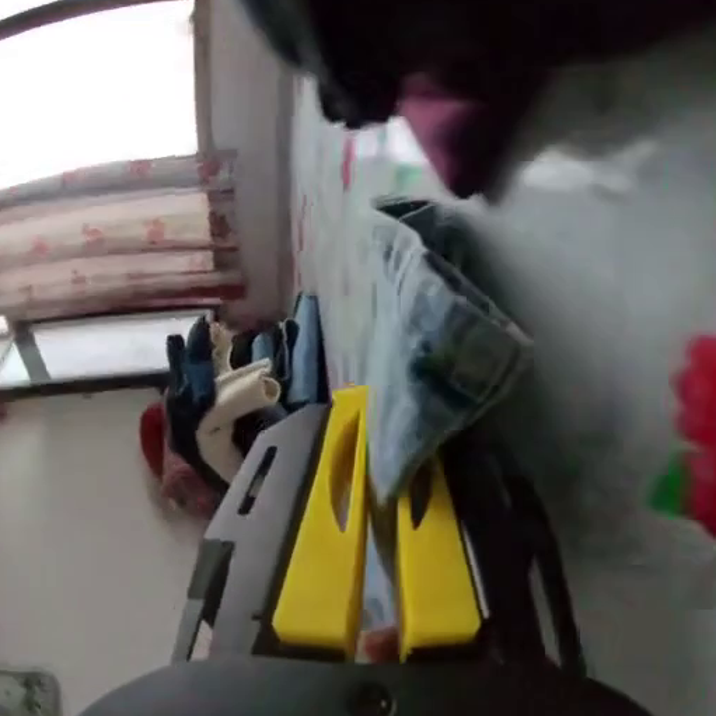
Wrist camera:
the spot at (705, 310) range from camera: 0.09 metres
the spot at (125, 310)/the spot at (128, 583) closer to camera: The spot at (128, 583)
the spot at (687, 517) depth from viewpoint: 0.09 metres
the spot at (227, 72) depth from viewpoint: 1.33 metres
camera-to-spot at (107, 606) distance: 1.36 metres
the spot at (187, 526) depth value: 1.70 metres
